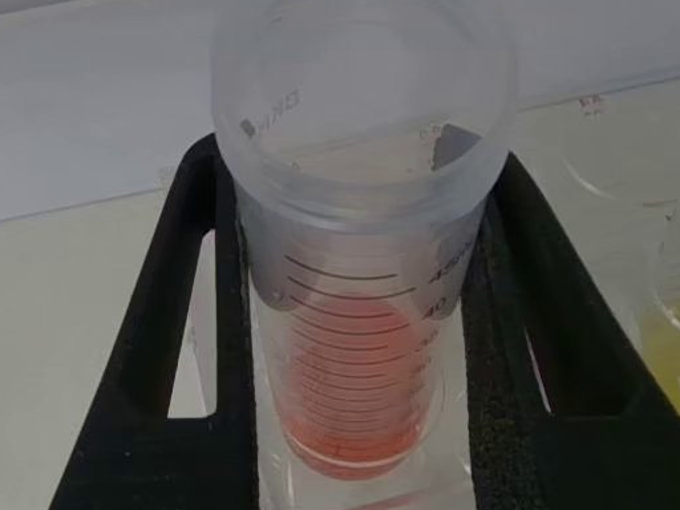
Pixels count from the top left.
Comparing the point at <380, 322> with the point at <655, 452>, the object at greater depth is the point at <380, 322>.
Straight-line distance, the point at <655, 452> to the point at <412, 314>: 0.04 meters.
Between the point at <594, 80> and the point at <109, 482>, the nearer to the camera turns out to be the point at <109, 482>.
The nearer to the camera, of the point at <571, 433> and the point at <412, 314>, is the point at <571, 433>.
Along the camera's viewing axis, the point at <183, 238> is 0.11 meters out.
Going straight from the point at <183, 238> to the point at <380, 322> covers 0.03 meters.
